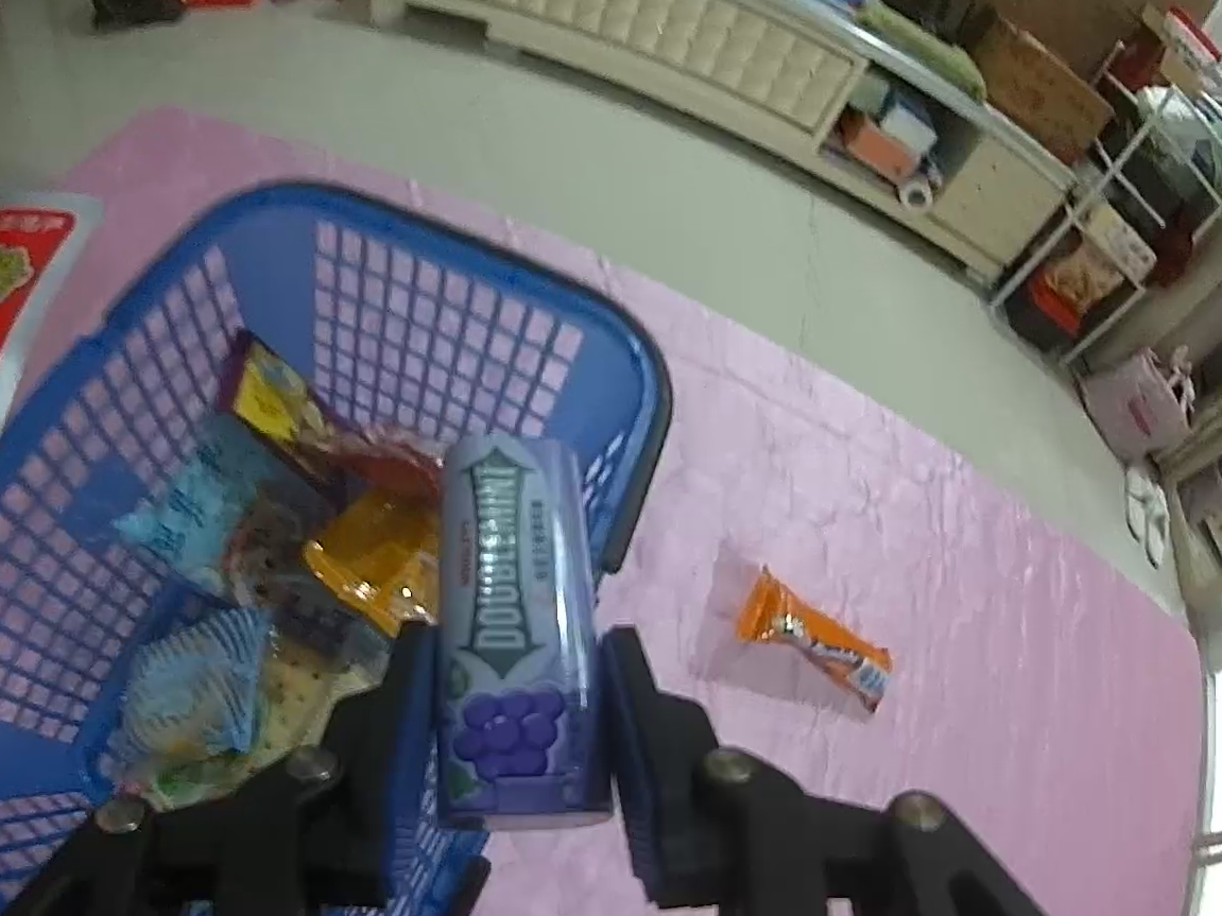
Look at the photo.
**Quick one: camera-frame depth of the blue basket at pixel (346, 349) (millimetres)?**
257 mm

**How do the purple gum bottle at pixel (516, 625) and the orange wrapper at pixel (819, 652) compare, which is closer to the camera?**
The purple gum bottle

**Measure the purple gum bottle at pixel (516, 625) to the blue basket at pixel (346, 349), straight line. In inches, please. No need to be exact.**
7 in

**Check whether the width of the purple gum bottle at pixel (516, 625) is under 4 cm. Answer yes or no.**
Yes

